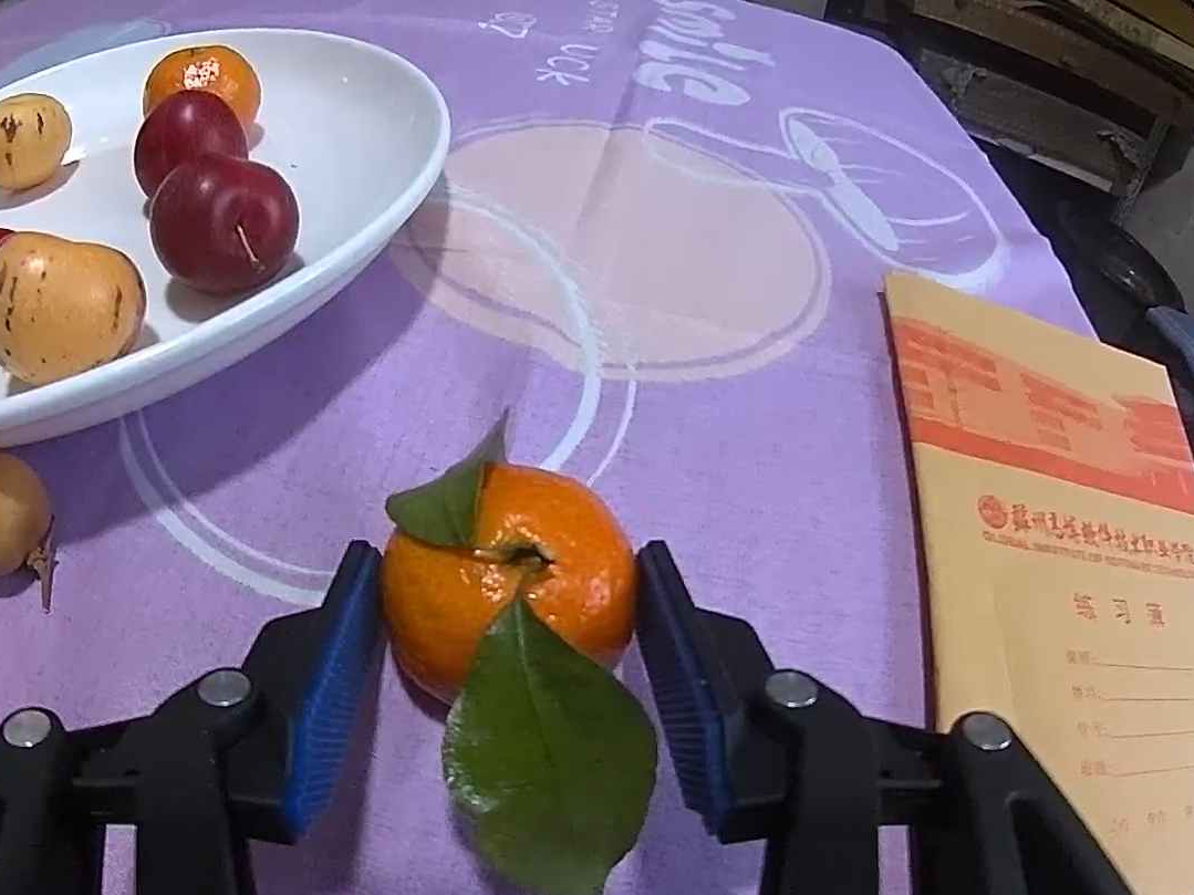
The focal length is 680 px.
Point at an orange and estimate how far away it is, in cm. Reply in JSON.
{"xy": [573, 570], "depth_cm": 10.0}
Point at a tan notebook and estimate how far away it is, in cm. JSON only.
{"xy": [1016, 475], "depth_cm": 16.0}
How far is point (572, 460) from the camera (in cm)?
16.5
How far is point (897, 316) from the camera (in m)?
0.201
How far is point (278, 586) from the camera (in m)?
0.138
